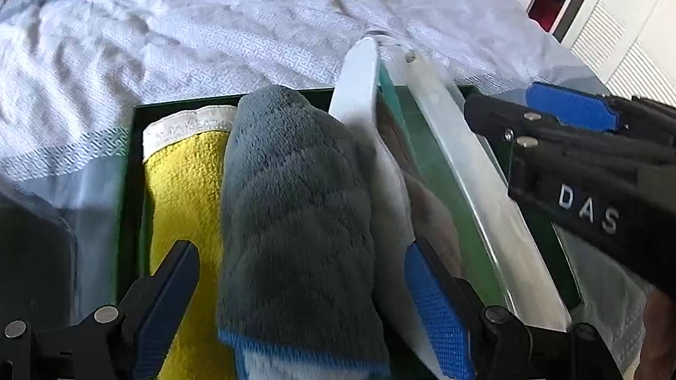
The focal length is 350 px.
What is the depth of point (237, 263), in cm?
14.4
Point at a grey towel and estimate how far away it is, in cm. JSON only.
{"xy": [295, 204], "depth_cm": 15.8}
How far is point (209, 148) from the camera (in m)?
0.20
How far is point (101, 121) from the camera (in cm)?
26.3
